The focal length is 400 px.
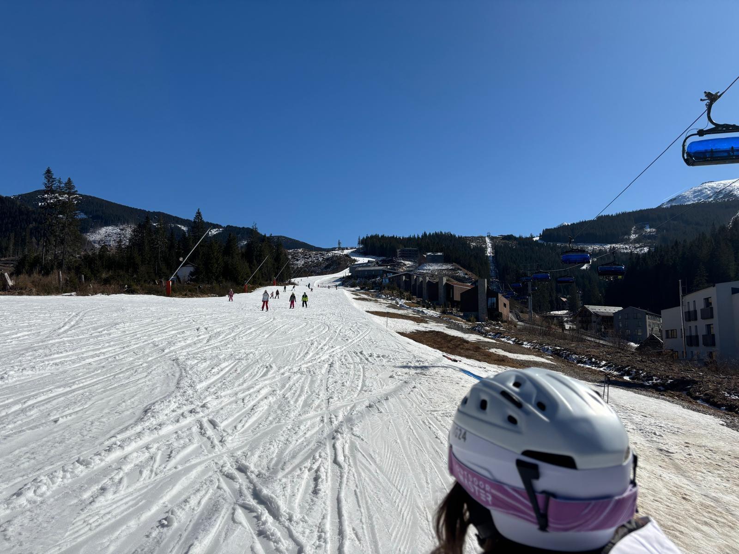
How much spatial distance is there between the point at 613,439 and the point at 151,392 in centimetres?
758

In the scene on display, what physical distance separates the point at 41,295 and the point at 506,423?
32322 millimetres

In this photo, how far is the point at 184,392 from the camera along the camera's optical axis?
7328mm

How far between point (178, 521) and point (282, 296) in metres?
50.0

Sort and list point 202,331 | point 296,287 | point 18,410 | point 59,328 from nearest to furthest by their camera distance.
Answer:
1. point 18,410
2. point 59,328
3. point 202,331
4. point 296,287

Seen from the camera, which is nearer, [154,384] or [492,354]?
[154,384]

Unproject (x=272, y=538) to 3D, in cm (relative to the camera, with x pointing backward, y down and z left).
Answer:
(-334, 218, 81)

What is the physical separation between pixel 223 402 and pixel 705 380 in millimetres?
17728

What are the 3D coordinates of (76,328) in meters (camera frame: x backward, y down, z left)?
(-12.16, 1.55, 8.91)

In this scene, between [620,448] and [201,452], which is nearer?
[620,448]

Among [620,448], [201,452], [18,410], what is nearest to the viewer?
[620,448]

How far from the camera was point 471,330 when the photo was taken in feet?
112

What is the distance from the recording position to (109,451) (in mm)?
4707

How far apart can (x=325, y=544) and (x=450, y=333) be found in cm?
2638

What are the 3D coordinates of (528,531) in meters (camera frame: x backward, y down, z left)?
(-1.49, 0.95, -0.59)

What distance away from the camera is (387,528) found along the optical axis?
11.8 feet

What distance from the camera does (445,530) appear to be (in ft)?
5.94

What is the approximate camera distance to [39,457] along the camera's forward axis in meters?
4.49

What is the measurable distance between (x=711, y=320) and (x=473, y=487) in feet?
175

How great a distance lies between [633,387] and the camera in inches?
602

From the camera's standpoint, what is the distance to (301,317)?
77.8 ft

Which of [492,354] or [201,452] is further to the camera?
[492,354]

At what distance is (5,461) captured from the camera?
14.3 ft
